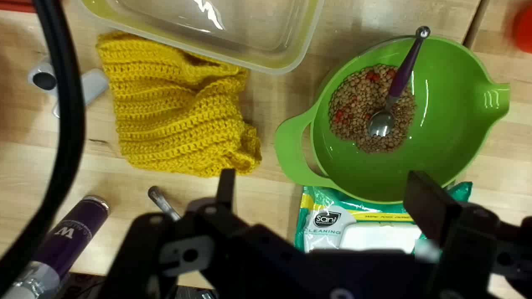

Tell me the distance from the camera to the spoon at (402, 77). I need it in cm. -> 31.5
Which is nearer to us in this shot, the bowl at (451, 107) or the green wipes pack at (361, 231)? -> bowl
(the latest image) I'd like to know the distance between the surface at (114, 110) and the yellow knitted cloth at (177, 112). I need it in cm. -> 9.6
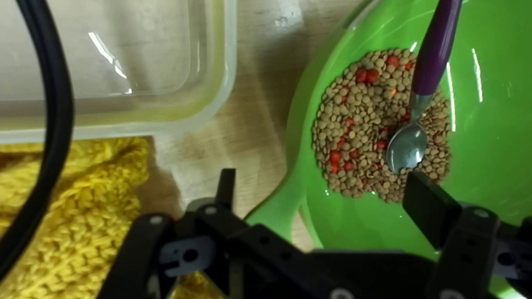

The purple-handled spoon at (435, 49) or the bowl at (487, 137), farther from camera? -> bowl
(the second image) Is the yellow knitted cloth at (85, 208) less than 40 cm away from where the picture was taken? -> yes
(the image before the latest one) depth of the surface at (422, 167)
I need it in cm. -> 38.5
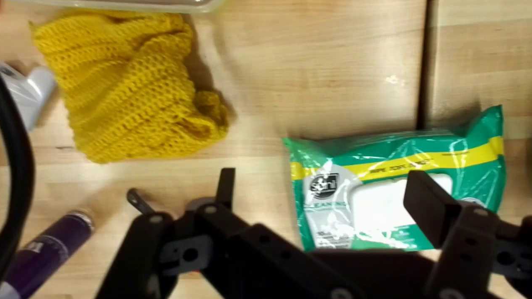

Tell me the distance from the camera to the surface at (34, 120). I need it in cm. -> 37.9
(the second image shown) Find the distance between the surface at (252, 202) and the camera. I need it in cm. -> 23.0
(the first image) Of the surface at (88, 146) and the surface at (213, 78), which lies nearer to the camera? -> surface at (213, 78)
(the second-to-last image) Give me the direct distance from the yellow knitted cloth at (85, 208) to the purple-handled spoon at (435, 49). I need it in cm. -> 19.1
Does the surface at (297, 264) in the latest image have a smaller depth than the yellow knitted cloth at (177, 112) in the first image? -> yes
